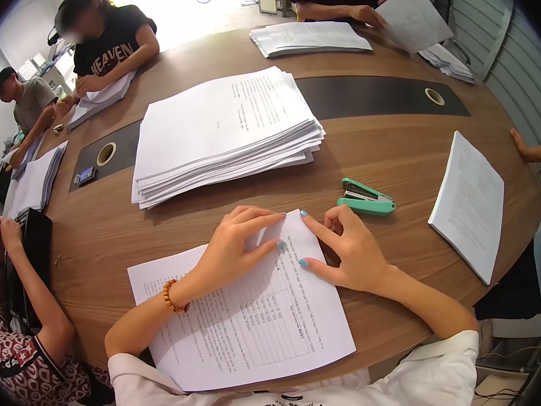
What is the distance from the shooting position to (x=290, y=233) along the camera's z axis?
278 millimetres

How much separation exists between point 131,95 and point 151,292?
0.564m

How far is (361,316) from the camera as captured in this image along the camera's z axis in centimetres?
24.2

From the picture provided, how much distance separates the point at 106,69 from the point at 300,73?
32.63 inches

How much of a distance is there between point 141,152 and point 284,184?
0.263 m

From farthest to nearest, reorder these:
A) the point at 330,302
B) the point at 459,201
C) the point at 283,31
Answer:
the point at 283,31, the point at 459,201, the point at 330,302

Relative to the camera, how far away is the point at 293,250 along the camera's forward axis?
0.891 ft

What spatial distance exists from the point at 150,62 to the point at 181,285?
0.721 metres

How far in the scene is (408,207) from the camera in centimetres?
29.2

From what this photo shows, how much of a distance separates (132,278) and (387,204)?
0.413 metres

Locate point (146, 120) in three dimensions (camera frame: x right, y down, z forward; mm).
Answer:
(-255, -173, 354)

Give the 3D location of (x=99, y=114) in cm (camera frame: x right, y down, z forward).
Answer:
(-55.7, -29.4, 46.3)

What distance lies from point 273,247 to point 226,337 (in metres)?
0.141

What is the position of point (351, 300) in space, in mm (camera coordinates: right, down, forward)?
(113, 135, 253)

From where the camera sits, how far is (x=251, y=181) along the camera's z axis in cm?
33.3

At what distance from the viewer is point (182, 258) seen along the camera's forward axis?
27.7cm

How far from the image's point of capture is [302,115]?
30.5cm

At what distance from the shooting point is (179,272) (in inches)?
10.65

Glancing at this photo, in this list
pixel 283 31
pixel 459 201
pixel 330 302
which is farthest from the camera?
pixel 283 31

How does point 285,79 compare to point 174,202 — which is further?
point 285,79

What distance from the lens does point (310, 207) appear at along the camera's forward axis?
1.003 ft
